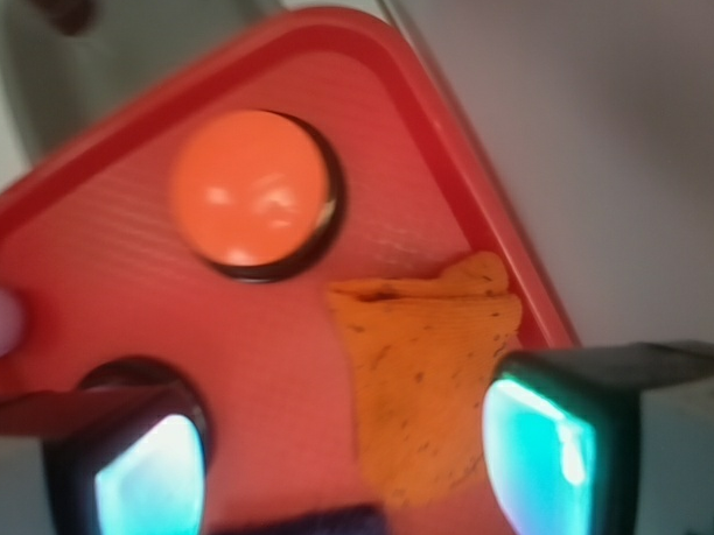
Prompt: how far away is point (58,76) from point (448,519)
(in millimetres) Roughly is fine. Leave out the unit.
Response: 341

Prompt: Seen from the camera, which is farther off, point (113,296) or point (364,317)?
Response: point (113,296)

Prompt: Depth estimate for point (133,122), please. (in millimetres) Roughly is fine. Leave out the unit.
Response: 199

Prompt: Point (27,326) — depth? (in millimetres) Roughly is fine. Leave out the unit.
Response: 200

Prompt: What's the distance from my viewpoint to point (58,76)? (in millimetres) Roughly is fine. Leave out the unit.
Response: 207

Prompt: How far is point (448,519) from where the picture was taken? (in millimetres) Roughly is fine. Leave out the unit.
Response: 206

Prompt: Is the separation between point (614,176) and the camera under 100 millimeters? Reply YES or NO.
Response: NO.

